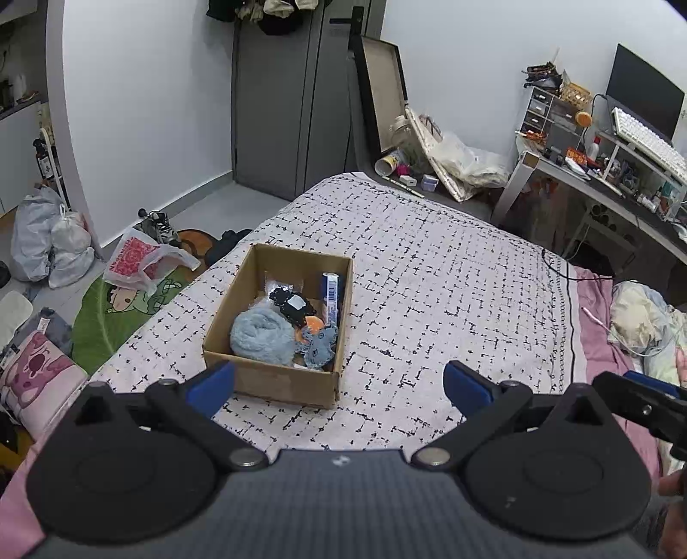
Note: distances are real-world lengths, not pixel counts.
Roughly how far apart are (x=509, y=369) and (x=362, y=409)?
241 mm

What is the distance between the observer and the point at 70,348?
0.801 metres

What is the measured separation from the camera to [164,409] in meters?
0.073

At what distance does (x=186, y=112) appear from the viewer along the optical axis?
1229 mm

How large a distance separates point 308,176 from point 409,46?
81.5 centimetres

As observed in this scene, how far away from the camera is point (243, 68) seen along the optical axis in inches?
51.37

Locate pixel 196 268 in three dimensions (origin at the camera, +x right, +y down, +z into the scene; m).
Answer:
(-0.563, -0.071, 1.161)

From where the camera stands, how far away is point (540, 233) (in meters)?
0.989

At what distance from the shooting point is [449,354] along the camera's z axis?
46.1 centimetres

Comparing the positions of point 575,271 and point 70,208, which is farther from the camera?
point 70,208

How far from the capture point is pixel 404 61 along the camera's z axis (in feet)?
3.341

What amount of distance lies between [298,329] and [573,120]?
106.8 centimetres

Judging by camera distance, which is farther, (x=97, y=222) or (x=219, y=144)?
(x=219, y=144)

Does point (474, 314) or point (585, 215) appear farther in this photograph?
point (585, 215)

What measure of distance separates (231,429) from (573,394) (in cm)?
36.2

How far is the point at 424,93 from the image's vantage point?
1.065 meters

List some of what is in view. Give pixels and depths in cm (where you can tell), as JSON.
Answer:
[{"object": "cardboard box", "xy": [275, 381], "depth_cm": 34.0}, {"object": "white tag", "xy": [298, 302], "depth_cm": 44.3}, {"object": "cluttered desk", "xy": [610, 181]}, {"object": "grey-blue plush", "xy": [320, 348], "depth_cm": 39.7}, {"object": "upright blue-and-white package", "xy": [331, 295], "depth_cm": 43.5}, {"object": "green cartoon mat", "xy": [116, 310], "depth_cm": 97.4}]

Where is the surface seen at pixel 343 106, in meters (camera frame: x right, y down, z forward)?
(0.016, -0.787, 1.247)
